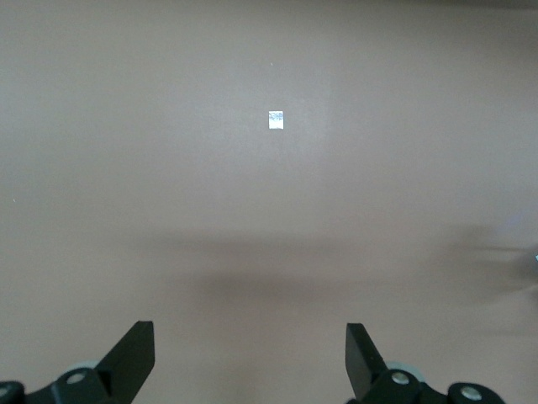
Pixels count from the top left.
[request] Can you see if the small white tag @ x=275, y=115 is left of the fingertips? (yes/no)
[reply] No
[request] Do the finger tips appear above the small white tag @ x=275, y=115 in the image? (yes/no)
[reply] No
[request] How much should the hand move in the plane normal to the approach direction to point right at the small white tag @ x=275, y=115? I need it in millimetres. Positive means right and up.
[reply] (16, 181)
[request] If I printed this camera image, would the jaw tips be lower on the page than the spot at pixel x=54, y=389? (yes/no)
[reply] No
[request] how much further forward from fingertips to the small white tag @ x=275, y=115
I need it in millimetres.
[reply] 411
